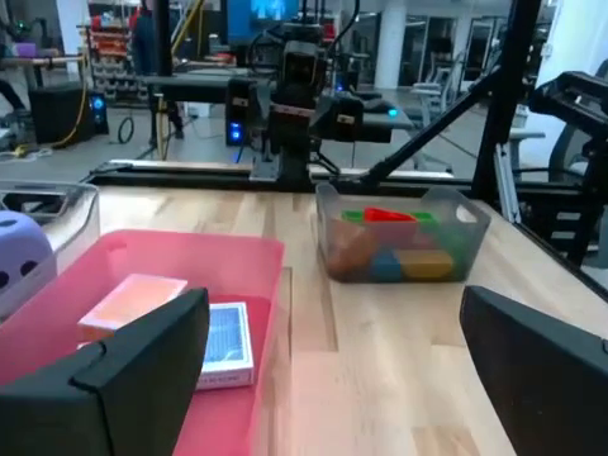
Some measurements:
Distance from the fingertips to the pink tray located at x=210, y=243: 0.334 metres.
